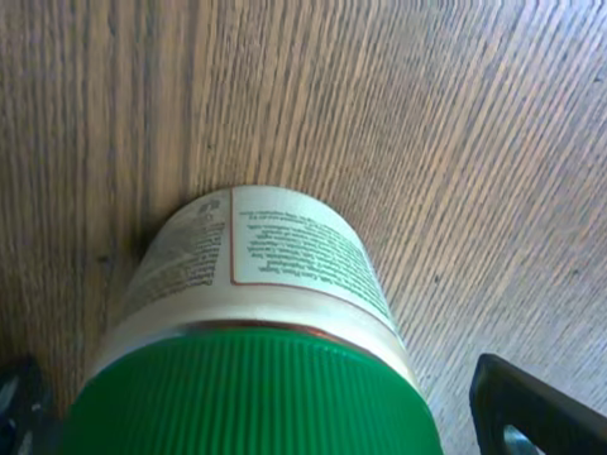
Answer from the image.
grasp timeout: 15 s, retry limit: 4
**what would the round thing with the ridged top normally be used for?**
holding food, spices or pills

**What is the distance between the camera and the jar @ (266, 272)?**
73 mm

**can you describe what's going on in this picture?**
a white container with a green ridged lid and printed label sits on a brown wood-grain surface, seen from above. dark parts that look like gripper fingers poke in at the lower left and lower right corners.

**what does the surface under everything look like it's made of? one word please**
wood

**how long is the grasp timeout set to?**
the grasp timeout is set to 15 s.

